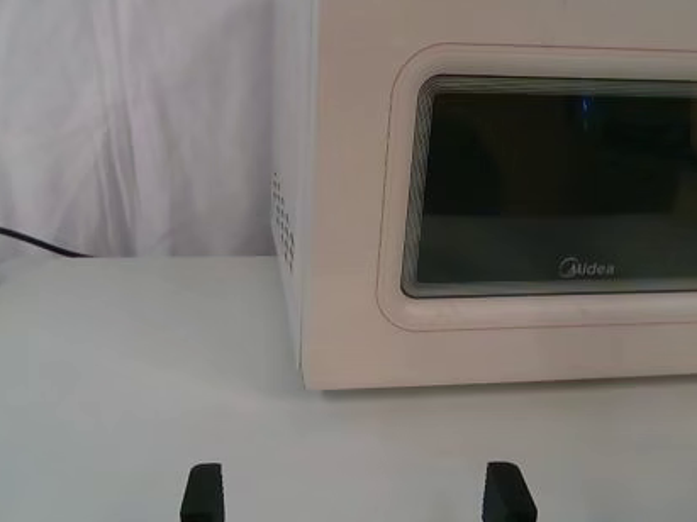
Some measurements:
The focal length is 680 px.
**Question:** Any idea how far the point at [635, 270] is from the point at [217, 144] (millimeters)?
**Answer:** 405 millimeters

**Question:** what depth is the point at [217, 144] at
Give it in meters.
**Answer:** 0.653 meters

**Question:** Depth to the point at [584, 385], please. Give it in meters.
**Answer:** 0.437 meters

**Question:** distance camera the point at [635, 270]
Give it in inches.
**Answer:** 16.0 inches

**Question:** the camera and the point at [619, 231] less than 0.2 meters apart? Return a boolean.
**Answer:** False

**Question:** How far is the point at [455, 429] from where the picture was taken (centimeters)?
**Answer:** 38.8 centimeters

